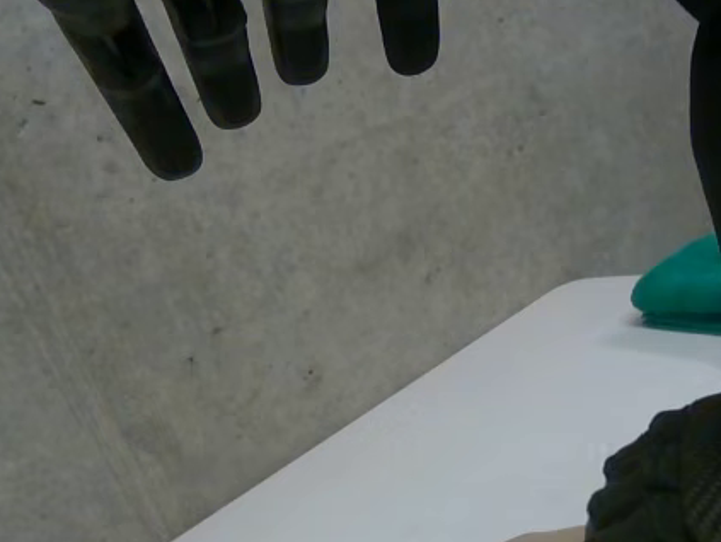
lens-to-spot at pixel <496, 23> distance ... 941 mm
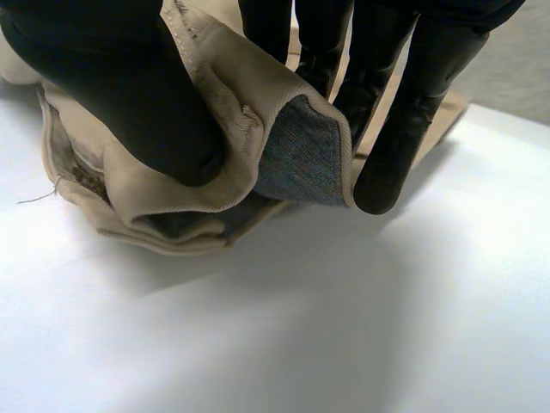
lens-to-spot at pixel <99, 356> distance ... 160 mm
